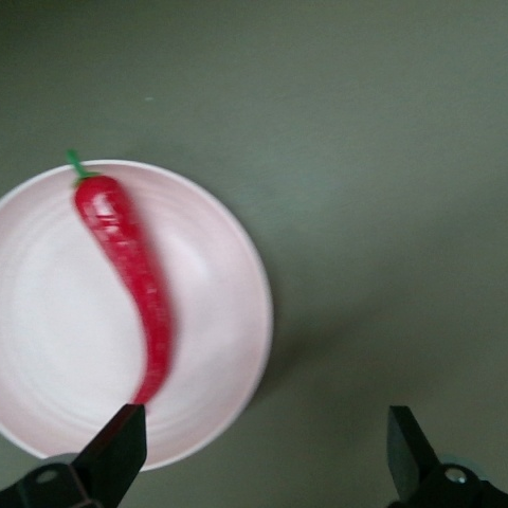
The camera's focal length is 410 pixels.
Am I, at my fingertips, closer than 70 millimetres to the chili near column 127, row 265? Format: JSON
=> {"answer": false}
Am I, at my fingertips, closer than 300 millimetres to the pink plate near column 26, row 339? Format: JSON
=> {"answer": true}
